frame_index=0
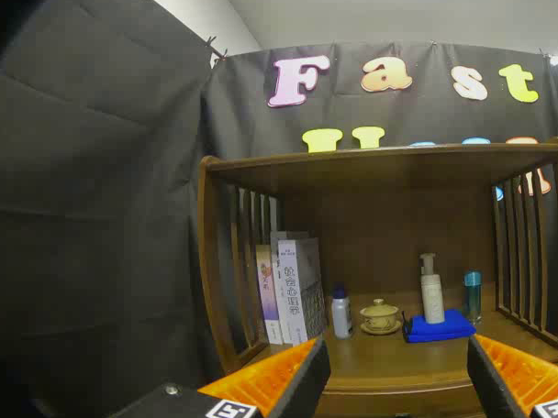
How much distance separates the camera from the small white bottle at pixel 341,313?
As far as I can tell, the small white bottle at pixel 341,313 is 0.556 meters from the camera.
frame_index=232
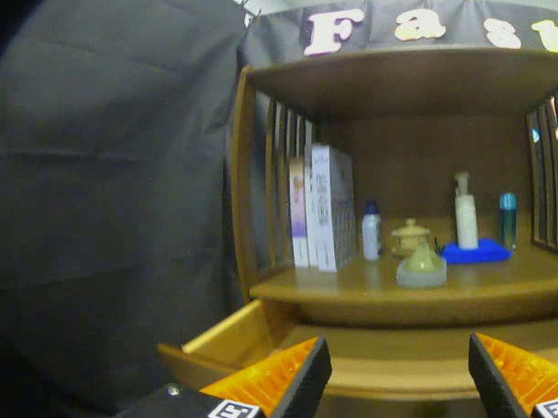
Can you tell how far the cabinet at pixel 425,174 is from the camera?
Relative to the camera, the cabinet at pixel 425,174 sits at a depth of 0.618 meters.
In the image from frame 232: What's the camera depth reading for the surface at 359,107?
The depth at the surface at 359,107 is 0.583 meters.
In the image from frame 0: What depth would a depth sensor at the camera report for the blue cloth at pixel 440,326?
The blue cloth at pixel 440,326 has a depth from the camera of 0.479 meters.
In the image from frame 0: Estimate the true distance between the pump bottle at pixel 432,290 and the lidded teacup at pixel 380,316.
The real-world distance between the pump bottle at pixel 432,290 and the lidded teacup at pixel 380,316 is approximately 0.129 meters.
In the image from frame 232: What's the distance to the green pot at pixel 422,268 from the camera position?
The camera sees the green pot at pixel 422,268 at a depth of 0.374 meters.
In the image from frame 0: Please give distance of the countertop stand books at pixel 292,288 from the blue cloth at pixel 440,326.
Measured in 3D, the distance from the countertop stand books at pixel 292,288 to the blue cloth at pixel 440,326 is 0.298 meters.
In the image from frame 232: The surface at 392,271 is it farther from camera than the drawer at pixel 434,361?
Yes.
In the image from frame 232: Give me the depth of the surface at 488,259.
The camera sees the surface at 488,259 at a depth of 0.419 meters.
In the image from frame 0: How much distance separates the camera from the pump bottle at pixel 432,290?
The distance between the lens and the pump bottle at pixel 432,290 is 0.539 meters.
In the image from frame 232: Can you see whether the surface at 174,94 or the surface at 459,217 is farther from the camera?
Between the surface at 174,94 and the surface at 459,217, the more distant from the lens is the surface at 174,94.
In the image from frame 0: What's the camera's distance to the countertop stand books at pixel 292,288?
In camera coordinates, the countertop stand books at pixel 292,288 have a depth of 0.519 meters.
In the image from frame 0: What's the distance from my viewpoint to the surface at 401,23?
Along the camera's viewing axis, the surface at 401,23 is 2.011 meters out.
